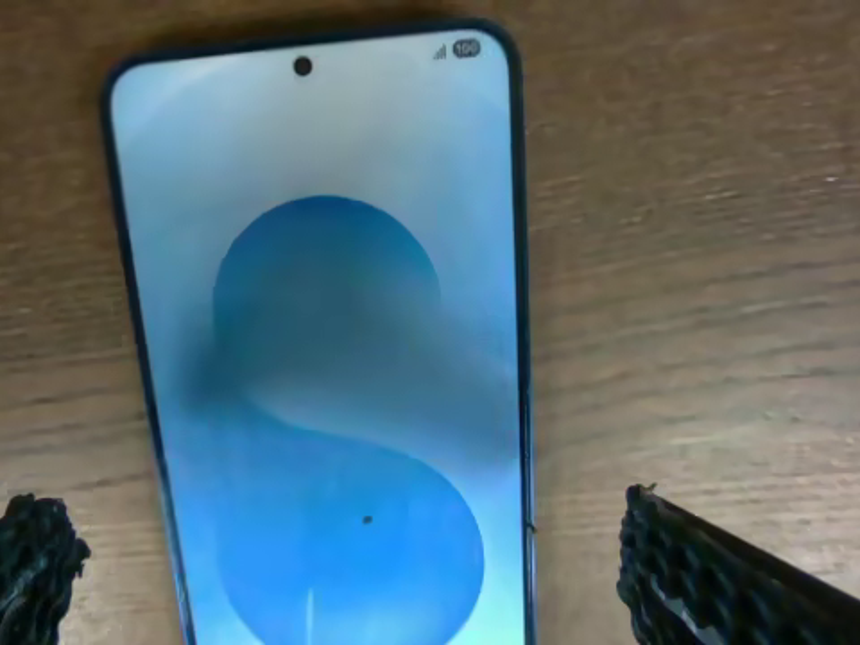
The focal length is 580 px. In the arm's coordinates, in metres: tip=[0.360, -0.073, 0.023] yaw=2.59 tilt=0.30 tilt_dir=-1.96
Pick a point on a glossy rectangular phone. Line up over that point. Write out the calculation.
Glossy rectangular phone: at (323, 323)
Spot straight below the gripper: (353, 468)
Gap right in the image ~ -0.006 m
Gap up in the image ~ 0.030 m
Image right, in the arm's axes = (cos(yaw), sin(yaw)) = (cos(2.59), sin(2.59)) = (-0.852, 0.524)
Image up, in the arm's axes = (-sin(yaw), cos(yaw)) = (-0.524, -0.852)
Move = gap right * image right + gap up * image up = -0.006 * (-0.852, 0.524) + 0.030 * (-0.524, -0.852) = (-0.011, -0.029) m
Target = tip + move = (0.360, -0.073) + (-0.011, -0.029) = (0.349, -0.102) m
Length of the move = sqrt((-0.011)**2 + (-0.029)**2) = 0.031 m
Lined up before the move (within 0.02 m)? 0.031 >= 0.02, so no
